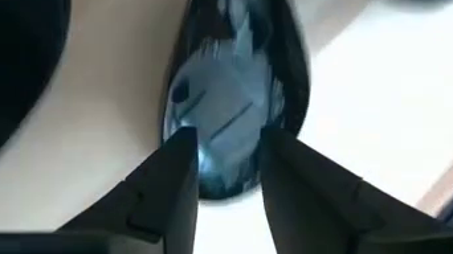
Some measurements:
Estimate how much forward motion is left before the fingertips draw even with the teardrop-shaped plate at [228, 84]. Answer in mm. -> 14 millimeters in the pointing direction.
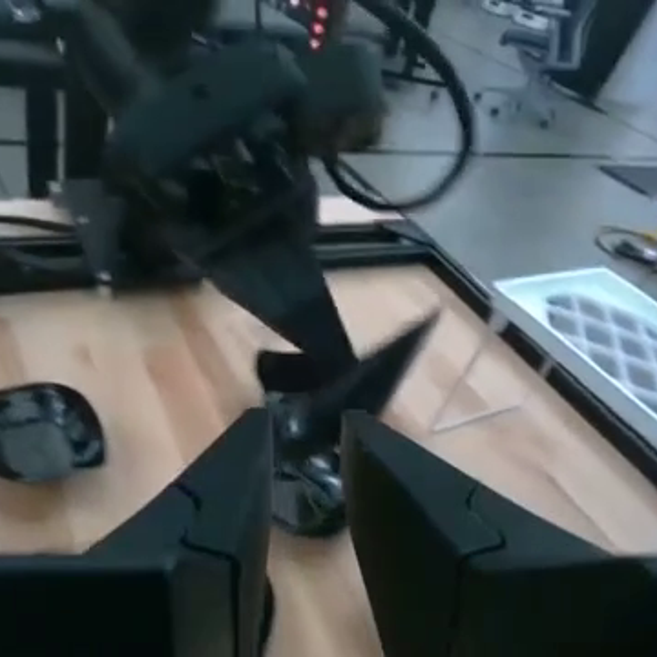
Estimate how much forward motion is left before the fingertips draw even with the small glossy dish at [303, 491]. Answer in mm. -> 250 millimeters in the pointing direction.
